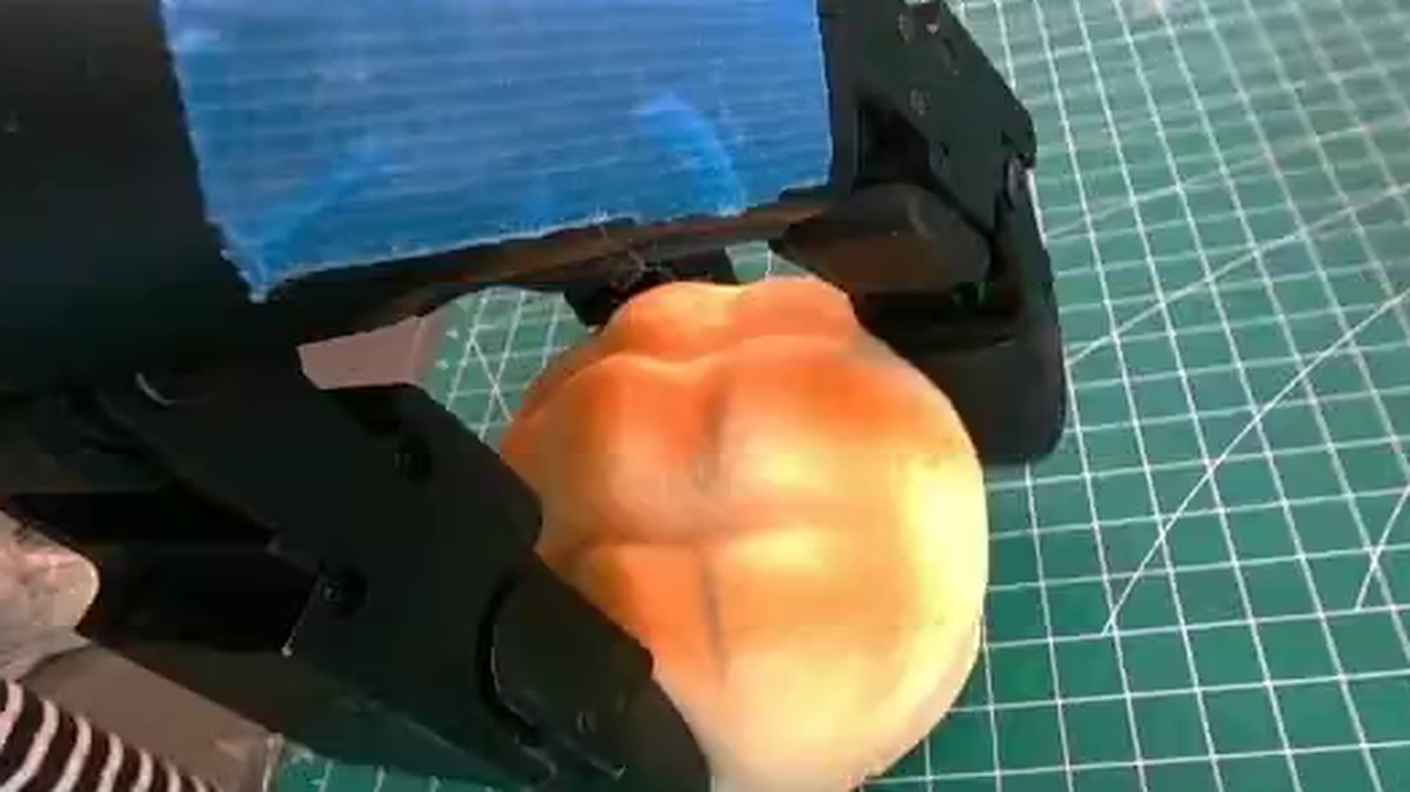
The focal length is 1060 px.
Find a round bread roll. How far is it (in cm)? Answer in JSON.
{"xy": [756, 530], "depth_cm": 9.2}
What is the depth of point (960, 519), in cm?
9.7
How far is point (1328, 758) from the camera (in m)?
0.156
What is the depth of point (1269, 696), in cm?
16.4
